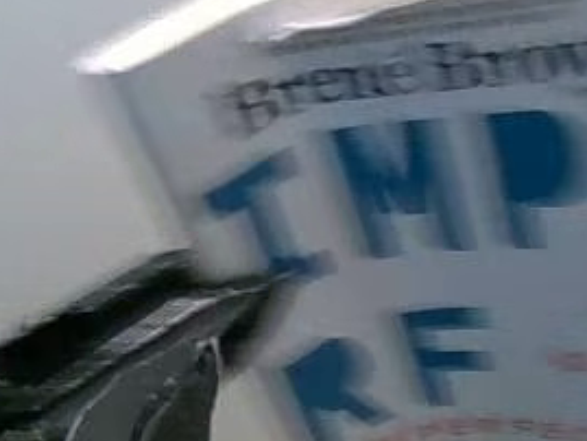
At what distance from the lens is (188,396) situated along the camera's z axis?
3.87 inches

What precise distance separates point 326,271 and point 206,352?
0.112 meters

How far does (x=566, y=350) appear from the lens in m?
0.214

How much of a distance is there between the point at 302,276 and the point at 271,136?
0.127 ft

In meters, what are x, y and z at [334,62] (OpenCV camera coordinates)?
(0.009, -0.033, 0.186)

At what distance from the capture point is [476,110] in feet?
0.601

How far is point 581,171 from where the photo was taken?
183mm

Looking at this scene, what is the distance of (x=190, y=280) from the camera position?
22.0 centimetres

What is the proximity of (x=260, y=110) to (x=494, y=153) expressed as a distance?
0.052 metres

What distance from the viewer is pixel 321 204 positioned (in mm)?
207

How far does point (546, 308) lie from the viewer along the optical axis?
0.682 ft

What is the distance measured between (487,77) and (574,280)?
0.181 ft

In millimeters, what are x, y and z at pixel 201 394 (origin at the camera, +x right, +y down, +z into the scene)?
(-10, 20, 104)

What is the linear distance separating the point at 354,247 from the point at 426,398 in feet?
0.181

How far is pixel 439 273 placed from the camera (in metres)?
0.212

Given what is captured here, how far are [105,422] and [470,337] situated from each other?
0.149m

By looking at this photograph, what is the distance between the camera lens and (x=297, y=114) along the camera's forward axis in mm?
195

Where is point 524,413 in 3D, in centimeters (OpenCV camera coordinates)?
(6.3, 5.3, 23.3)
